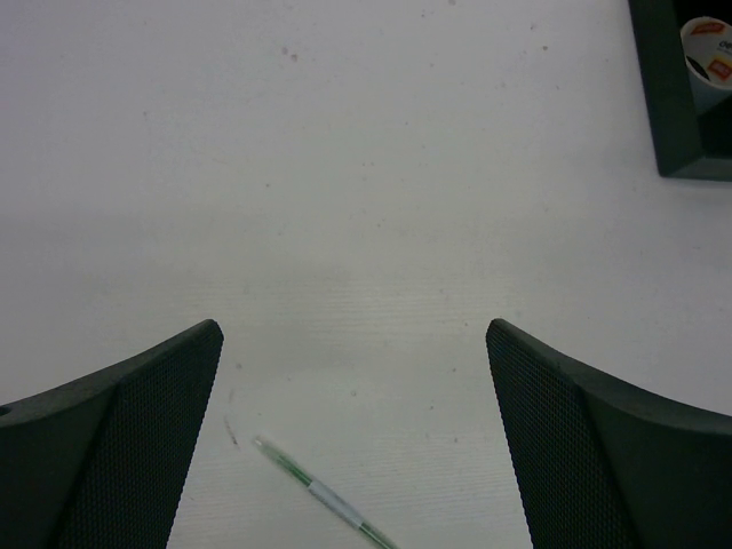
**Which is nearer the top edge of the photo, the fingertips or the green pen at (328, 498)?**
The fingertips are nearer the top of the photo than the green pen at (328, 498).

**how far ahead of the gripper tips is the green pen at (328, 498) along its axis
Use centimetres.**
Around 1.8 centimetres to go.

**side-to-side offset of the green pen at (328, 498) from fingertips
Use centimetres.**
My estimate is 2.5 centimetres to the left.

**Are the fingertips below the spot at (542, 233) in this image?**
Yes.

